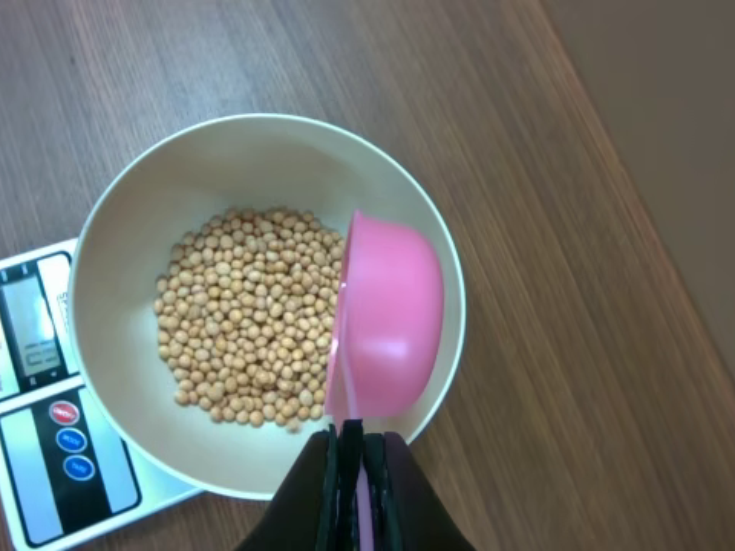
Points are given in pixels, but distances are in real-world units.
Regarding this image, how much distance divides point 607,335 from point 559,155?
147 mm

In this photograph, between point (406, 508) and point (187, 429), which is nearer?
point (406, 508)

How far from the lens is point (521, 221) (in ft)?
1.237

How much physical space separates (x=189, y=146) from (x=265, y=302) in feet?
0.275

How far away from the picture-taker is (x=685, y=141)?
14.57 inches

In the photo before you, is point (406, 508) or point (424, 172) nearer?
point (406, 508)

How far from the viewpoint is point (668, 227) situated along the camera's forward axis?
1.317ft

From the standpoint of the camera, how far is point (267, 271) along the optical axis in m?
0.260

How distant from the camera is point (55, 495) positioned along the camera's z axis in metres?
0.241

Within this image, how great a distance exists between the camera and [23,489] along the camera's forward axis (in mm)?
239

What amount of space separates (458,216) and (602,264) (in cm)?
12.2

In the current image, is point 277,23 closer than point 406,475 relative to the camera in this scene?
No

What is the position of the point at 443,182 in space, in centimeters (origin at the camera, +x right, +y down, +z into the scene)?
(5.6, -6.8, 36.8)

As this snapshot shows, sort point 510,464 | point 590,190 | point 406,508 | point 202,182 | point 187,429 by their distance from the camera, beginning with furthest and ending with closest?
point 590,190 > point 510,464 > point 202,182 > point 187,429 > point 406,508

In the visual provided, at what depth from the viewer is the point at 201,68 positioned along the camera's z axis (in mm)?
341

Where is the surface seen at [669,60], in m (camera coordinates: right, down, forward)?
(0.220, -0.157, 0.362)

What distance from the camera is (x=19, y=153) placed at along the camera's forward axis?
0.969 ft

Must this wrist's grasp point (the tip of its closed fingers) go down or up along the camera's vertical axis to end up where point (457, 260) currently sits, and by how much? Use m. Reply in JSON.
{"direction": "up", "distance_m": 0.042}

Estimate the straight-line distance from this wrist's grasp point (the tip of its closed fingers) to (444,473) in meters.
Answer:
0.241

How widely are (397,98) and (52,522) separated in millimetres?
340

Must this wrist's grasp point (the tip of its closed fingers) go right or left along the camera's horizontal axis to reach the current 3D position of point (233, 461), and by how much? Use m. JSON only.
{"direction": "left", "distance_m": 0.056}

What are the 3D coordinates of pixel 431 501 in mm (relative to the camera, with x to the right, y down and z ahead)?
(9, 31, 68)

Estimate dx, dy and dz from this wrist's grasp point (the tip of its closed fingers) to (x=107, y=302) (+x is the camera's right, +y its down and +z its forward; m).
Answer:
(-0.111, -0.023, 0.119)

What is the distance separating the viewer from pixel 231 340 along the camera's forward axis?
0.822 ft

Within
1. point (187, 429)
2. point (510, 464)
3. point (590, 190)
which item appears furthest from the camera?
point (590, 190)

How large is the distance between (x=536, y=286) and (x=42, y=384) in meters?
0.317
